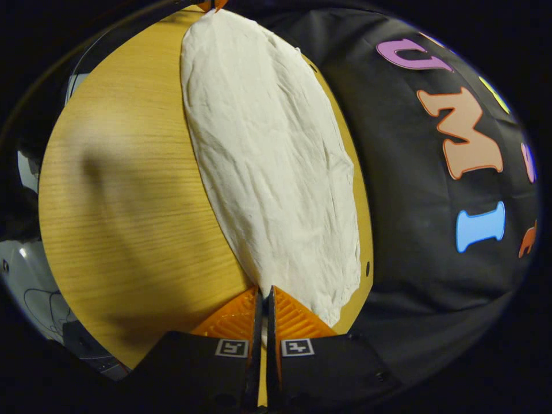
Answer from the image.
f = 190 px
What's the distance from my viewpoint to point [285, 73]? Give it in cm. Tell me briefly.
22.3 centimeters.

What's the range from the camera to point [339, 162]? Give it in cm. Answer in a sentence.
It's 34.4 centimeters away.

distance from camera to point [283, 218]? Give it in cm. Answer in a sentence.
I'd say 16.5 centimeters.

